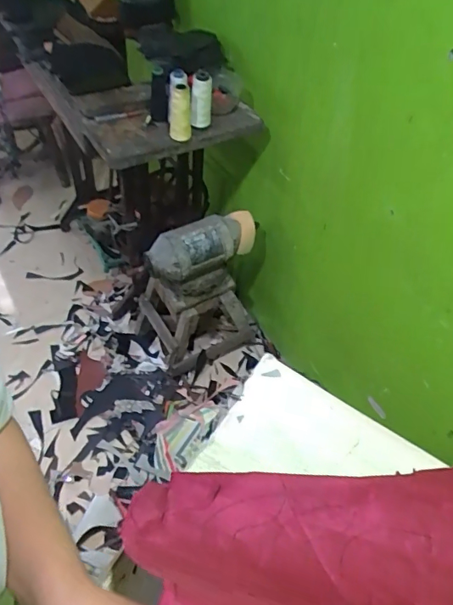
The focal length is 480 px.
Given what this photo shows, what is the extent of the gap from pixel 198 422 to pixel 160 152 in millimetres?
769

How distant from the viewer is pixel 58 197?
1.985m

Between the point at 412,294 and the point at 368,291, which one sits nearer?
the point at 412,294

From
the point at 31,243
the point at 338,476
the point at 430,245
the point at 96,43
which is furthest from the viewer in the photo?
the point at 31,243

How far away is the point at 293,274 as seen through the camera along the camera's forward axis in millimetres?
1371

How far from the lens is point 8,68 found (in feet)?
5.598

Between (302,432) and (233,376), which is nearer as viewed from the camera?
(302,432)

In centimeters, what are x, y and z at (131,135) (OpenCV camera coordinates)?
(-20.0, -35.0, 101.0)

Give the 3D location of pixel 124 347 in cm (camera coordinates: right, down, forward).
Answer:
(-33.0, 14.4, 155.5)

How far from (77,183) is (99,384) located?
2.515ft

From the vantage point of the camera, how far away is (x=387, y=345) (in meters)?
1.135

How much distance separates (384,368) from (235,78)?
772mm

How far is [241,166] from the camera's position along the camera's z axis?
1.381 metres

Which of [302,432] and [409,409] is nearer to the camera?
[302,432]

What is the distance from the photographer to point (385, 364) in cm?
115.4

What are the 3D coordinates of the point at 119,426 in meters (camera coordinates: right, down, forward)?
(-0.309, 0.355, 1.386)

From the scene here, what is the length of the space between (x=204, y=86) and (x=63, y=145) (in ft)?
3.172

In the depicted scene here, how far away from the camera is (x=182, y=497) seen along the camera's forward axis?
1.755 ft

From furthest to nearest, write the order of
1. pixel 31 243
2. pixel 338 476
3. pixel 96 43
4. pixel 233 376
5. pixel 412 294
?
pixel 31 243
pixel 233 376
pixel 96 43
pixel 412 294
pixel 338 476

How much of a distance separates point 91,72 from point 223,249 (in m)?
0.504

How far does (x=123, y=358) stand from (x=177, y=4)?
1.014 meters

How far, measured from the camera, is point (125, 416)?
1.405m

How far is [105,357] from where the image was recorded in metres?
1.526
